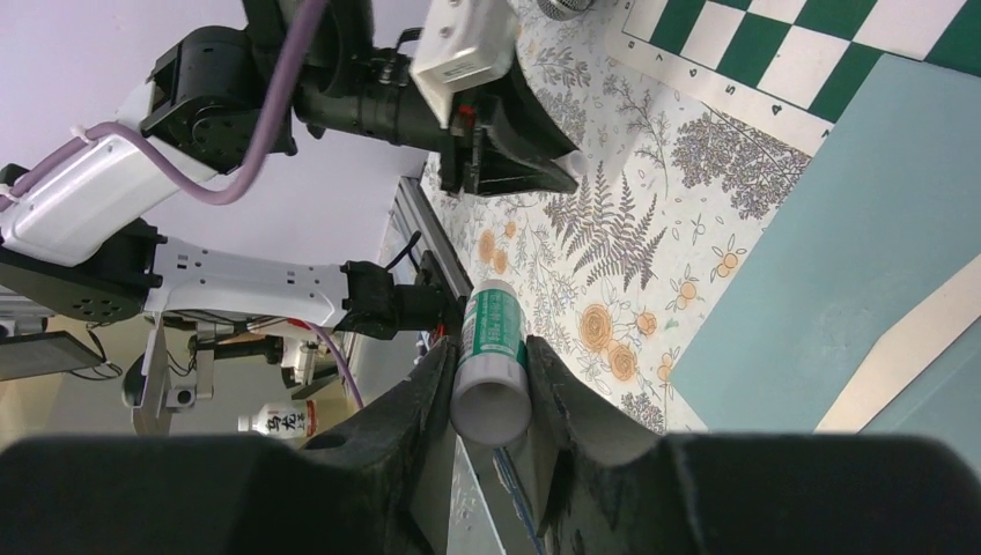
(1) I need the width of the glue stick at [492, 401].
Solution: 1.6 centimeters.
(2) Need depth of the glue stick at [492, 401] from the camera.
[a] 5.6 centimeters
[b] 11.5 centimeters
[c] 23.7 centimeters
[d] 2.7 centimeters
Solution: b
